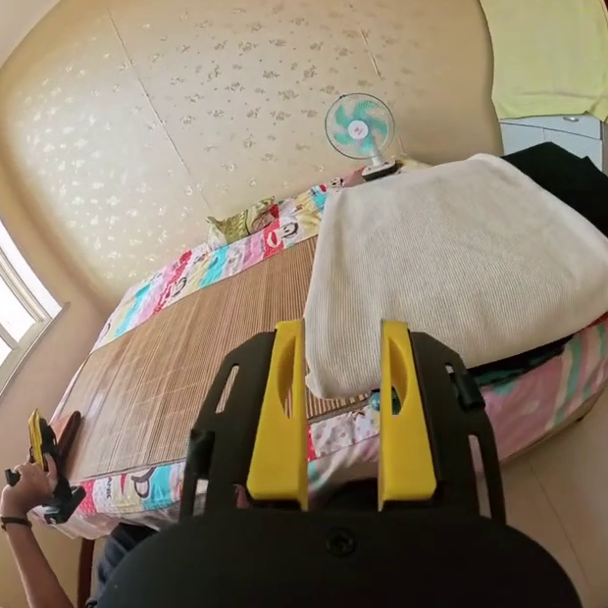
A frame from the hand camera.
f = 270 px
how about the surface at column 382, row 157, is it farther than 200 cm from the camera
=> Nope.
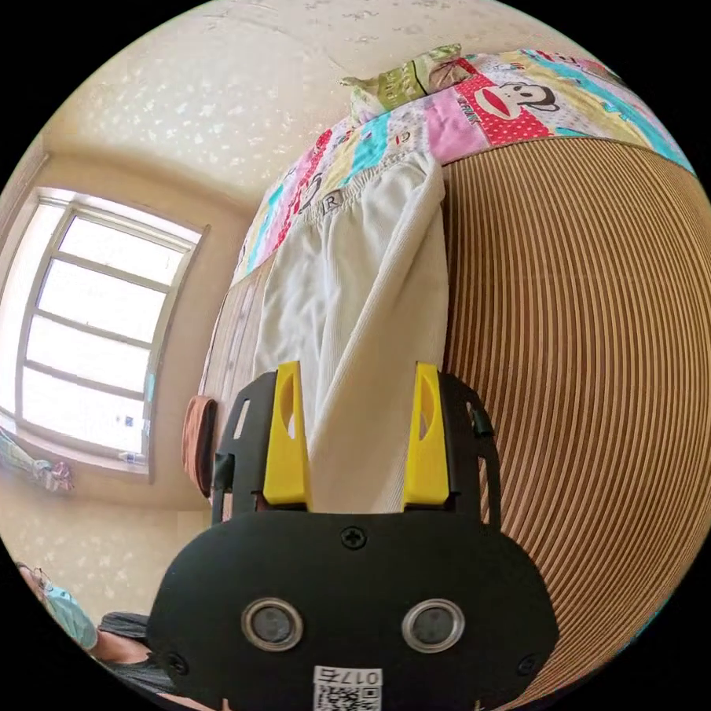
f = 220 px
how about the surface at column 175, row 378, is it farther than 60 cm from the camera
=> Yep.
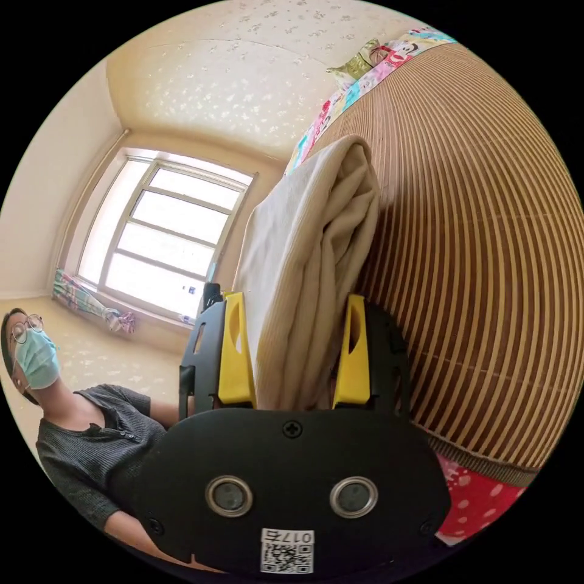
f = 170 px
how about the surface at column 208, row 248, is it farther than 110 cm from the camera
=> Yep.
